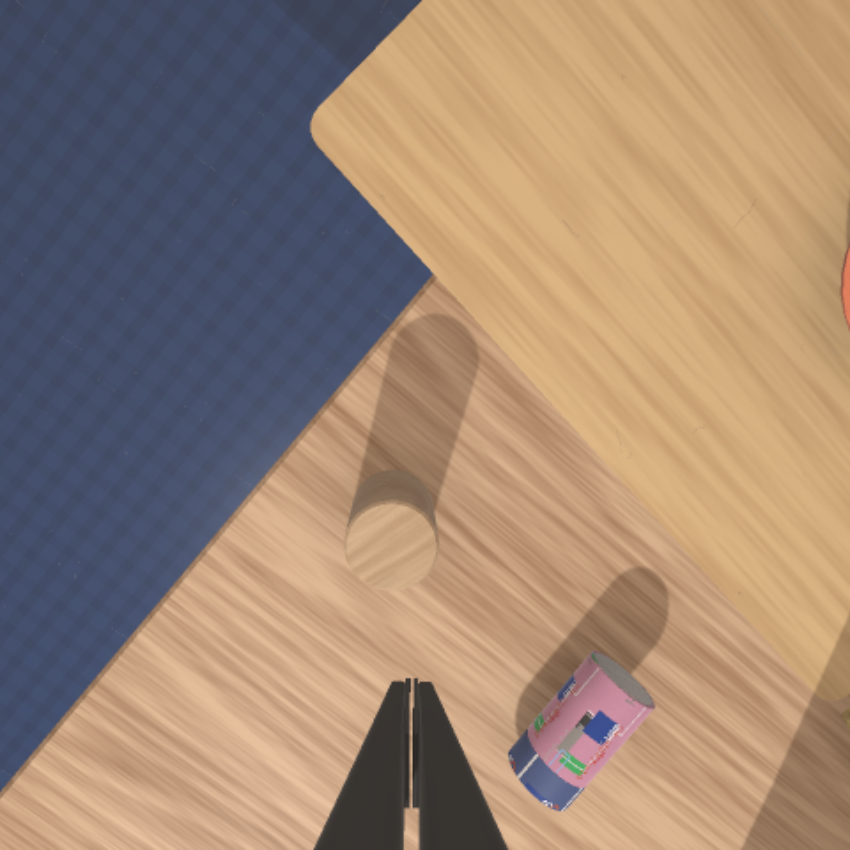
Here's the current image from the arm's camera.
Counting only the direction the gripper points, the cylinder is ahead of the jaw tips by 9.7 cm.
Counting only the direction the gripper points, the battery is ahead of the jaw tips by 11.7 cm.
Counting only the direction the gripper points, the spot at pixel (780, 487) is ahead of the jaw tips by 14.6 cm.
